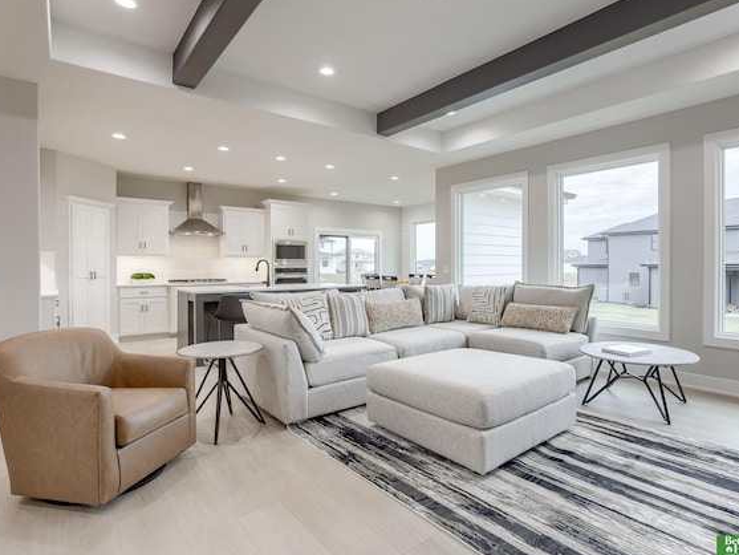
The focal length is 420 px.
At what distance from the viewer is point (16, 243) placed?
3477mm

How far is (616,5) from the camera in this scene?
2820 mm

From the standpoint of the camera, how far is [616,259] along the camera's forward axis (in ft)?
15.3

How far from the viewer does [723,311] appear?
3.81 meters

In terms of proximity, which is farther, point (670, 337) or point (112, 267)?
point (112, 267)

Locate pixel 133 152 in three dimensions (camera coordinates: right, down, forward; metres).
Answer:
(-3.16, -1.68, 5.75)

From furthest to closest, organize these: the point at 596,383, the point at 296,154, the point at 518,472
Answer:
1. the point at 296,154
2. the point at 596,383
3. the point at 518,472

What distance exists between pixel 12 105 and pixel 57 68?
1.75ft

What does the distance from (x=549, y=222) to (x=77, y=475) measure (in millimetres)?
5034

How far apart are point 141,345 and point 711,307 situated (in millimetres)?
7282

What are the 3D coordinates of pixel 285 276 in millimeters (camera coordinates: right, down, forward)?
(-1671, -13, 8529)

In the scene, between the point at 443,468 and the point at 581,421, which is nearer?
the point at 443,468

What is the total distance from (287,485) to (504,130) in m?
4.34

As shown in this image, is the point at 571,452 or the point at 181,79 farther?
the point at 181,79

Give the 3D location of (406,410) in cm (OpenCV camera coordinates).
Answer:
(25, 87, 273)

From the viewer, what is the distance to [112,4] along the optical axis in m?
2.97

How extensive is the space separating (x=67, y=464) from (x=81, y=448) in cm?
13

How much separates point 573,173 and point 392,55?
2.73 meters

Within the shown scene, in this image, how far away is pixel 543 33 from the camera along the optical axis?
3.25 m

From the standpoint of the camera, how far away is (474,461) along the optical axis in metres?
2.31

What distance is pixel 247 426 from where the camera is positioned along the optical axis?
3149 mm

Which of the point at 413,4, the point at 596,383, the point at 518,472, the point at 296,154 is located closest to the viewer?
the point at 518,472

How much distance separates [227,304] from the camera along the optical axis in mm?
4891
